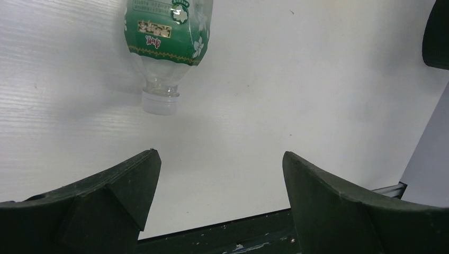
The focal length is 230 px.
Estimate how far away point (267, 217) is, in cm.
40.1
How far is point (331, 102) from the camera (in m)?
0.377
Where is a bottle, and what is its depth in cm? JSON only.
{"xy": [167, 24], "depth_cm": 15.4}
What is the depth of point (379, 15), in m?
0.360
